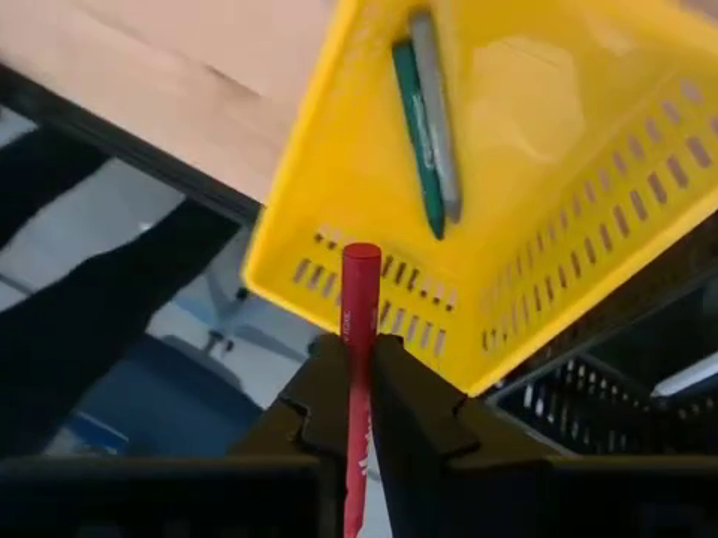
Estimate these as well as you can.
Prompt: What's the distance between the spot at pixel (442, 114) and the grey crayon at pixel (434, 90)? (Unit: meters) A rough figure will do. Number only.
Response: 0.01

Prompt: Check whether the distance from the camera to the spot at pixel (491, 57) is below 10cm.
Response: no

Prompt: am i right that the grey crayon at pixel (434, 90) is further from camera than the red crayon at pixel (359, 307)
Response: yes

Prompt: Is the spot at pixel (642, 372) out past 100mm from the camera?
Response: yes

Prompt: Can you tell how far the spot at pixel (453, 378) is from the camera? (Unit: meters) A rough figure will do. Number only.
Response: 0.21

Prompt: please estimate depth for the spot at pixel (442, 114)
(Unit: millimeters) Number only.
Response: 188

